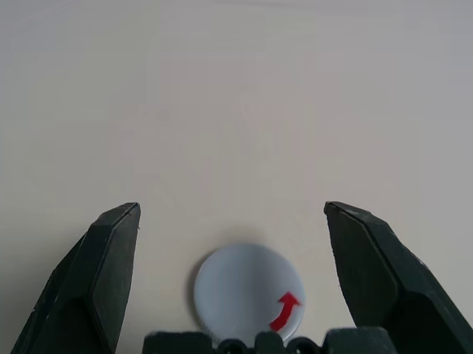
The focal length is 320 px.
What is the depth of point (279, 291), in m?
0.150
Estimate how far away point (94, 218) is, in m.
0.176
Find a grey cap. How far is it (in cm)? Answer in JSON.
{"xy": [248, 291], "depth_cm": 15.0}
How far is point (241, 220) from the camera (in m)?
0.176
